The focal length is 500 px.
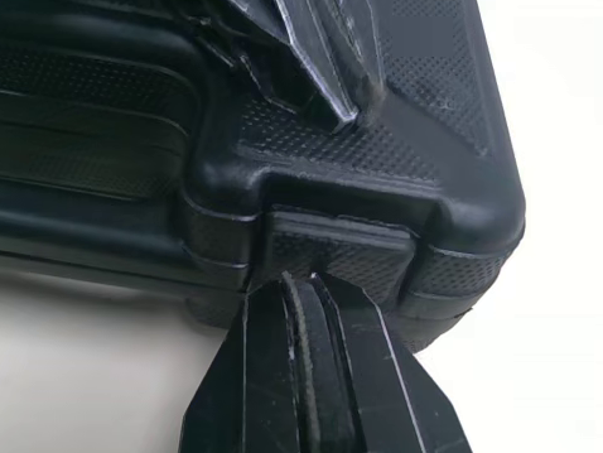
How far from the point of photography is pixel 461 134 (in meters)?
0.096

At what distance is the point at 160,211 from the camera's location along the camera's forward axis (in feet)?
0.314

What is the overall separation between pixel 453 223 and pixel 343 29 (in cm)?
3.8

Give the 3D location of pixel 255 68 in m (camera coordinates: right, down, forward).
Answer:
(-0.008, -0.028, 0.089)

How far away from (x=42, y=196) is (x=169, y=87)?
0.034m

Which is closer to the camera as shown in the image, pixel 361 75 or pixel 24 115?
pixel 361 75

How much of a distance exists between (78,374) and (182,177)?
6.0 cm

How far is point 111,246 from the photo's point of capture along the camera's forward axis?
9.3 cm

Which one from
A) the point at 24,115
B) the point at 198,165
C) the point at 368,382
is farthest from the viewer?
the point at 24,115

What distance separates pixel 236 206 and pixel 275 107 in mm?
20

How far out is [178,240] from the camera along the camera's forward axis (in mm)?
94

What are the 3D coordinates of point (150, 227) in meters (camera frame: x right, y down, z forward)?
(-0.029, 0.000, 0.094)

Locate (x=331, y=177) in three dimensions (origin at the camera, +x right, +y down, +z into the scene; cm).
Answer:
(0.5, -0.8, 8.4)

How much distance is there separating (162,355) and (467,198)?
0.078 meters

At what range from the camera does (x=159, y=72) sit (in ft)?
0.336

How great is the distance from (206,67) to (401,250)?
0.166ft

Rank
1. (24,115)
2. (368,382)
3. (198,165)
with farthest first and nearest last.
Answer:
(24,115), (198,165), (368,382)

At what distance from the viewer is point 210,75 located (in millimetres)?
94

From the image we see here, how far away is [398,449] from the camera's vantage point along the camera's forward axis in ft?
0.182

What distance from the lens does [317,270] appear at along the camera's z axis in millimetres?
94

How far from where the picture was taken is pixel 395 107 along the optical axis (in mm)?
96

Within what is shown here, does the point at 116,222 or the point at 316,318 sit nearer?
the point at 316,318

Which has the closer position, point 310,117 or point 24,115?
point 310,117
